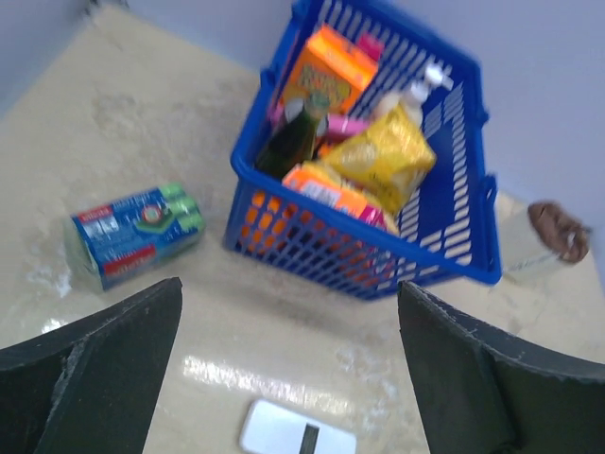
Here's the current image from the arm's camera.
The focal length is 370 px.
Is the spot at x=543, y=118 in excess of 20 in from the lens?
Yes.
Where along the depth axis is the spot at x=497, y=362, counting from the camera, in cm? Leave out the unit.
7.4
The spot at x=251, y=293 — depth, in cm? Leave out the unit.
47.2
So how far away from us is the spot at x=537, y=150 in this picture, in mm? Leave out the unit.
730
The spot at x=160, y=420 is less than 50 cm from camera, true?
Yes.
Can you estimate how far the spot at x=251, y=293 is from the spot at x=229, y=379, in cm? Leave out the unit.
10.6
